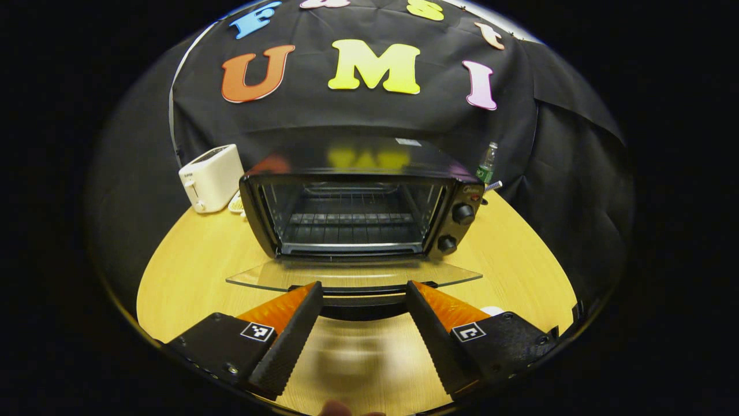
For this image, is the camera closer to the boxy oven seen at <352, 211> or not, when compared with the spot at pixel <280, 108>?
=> yes
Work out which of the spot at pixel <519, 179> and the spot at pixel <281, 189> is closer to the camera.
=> the spot at pixel <281, 189>
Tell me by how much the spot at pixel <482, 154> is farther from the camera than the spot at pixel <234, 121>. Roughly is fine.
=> 0.22 m
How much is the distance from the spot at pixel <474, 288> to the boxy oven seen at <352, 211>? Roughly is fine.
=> 0.29 m
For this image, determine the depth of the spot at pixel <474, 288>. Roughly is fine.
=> 0.26 m
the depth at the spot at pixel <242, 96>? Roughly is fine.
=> 0.42 m
